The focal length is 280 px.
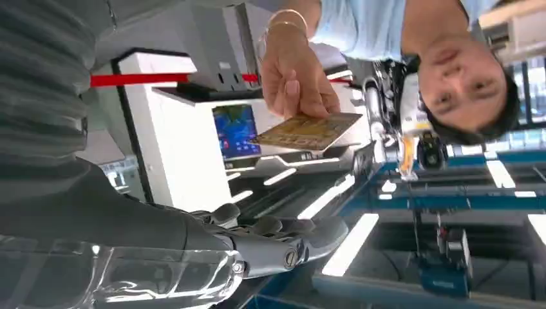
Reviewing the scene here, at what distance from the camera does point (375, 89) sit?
173.5 cm

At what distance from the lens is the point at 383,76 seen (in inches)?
67.28

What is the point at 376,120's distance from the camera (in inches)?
70.42

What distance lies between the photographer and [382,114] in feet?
5.791

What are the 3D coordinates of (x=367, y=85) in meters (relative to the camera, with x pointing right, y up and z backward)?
(0.594, 0.445, -1.746)

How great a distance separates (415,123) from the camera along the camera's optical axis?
5.341 ft

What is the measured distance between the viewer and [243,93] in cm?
132.9

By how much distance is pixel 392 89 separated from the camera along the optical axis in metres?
1.711

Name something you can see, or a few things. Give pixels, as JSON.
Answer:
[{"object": "gold card", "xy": [310, 131]}]

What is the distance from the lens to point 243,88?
1339 mm
